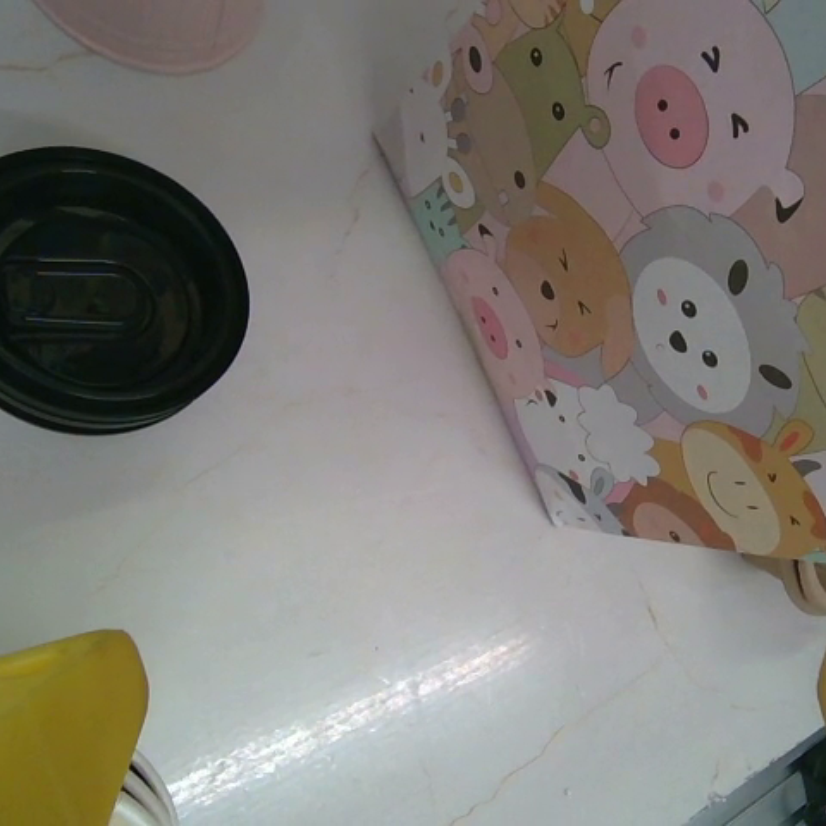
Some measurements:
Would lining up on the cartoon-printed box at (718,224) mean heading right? yep
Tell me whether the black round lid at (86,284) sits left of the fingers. yep
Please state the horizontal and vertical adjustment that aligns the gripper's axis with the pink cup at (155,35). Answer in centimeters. left: 11.9 cm, then up: 9.0 cm
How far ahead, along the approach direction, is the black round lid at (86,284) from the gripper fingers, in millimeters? 150 mm
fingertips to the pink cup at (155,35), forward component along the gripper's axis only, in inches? 8.4 in
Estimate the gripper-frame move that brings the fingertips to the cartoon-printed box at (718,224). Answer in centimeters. right: 6.5 cm, then up: 3.9 cm, then forward: 11.7 cm
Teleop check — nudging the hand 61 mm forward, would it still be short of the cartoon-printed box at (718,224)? yep
